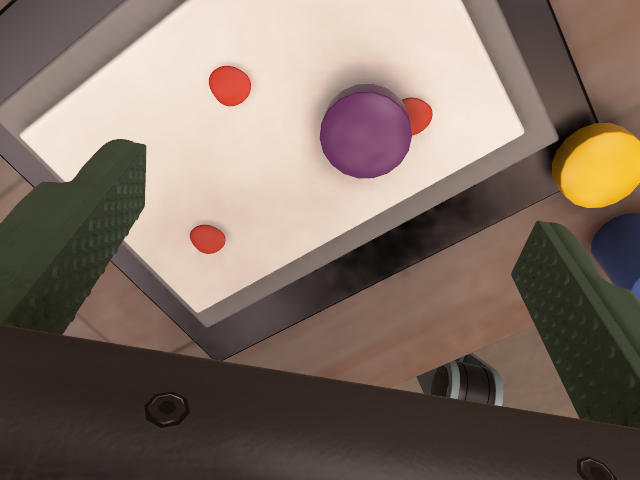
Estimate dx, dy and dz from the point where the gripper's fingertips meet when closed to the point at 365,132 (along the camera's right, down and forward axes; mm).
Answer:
(13, -38, 72)

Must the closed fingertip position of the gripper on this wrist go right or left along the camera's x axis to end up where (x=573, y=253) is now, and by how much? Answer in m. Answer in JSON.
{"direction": "right", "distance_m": 0.060}

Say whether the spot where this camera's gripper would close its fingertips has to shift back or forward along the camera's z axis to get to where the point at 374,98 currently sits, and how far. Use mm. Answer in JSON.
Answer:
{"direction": "forward", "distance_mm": 66}

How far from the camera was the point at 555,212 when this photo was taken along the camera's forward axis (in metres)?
0.29

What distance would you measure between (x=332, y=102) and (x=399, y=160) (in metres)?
0.04

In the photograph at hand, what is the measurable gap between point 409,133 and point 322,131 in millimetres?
37

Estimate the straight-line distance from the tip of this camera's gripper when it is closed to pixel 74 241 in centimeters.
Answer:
7.3

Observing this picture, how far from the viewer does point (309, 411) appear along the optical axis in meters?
0.06

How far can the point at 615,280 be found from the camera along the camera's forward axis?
270mm

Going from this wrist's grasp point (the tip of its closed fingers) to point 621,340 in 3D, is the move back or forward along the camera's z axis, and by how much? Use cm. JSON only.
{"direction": "back", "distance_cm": 4.3}

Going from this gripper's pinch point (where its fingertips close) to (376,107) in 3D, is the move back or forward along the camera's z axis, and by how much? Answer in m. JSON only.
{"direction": "forward", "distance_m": 0.066}

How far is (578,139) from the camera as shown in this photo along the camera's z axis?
248 mm

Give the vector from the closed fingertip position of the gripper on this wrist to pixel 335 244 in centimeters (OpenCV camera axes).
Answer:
(0.3, 1.0, 13.2)

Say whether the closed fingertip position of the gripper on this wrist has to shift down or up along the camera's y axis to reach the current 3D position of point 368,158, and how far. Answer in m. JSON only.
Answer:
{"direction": "up", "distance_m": 0.028}

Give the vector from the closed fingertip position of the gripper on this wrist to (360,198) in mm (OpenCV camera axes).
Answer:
(14, -13, 110)

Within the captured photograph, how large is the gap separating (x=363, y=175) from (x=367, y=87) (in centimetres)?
3.8

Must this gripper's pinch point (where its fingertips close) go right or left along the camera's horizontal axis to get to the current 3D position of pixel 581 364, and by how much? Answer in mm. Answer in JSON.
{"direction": "right", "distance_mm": 53}

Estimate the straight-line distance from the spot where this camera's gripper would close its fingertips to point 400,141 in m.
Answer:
0.09

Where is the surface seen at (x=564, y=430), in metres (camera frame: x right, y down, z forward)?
(0.031, 0.024, 0.067)

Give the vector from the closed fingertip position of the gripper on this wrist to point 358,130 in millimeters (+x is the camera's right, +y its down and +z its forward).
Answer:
(11, -39, 72)
